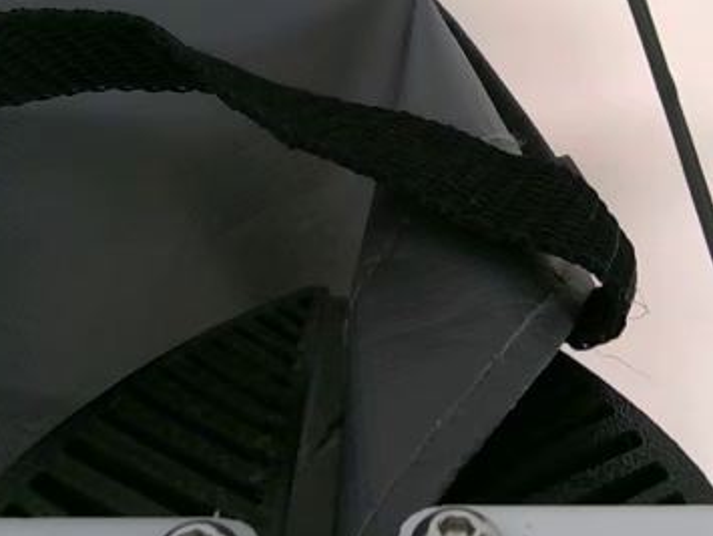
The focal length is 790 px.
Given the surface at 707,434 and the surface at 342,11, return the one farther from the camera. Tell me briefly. the surface at 707,434
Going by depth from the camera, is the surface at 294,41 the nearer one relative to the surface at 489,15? yes
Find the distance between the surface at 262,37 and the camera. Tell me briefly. Roughly 30.6 centimeters from the viewpoint.
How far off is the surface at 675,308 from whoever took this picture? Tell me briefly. Roughly 45.9 centimeters.
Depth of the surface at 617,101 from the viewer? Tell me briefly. About 47.1 centimeters from the camera.
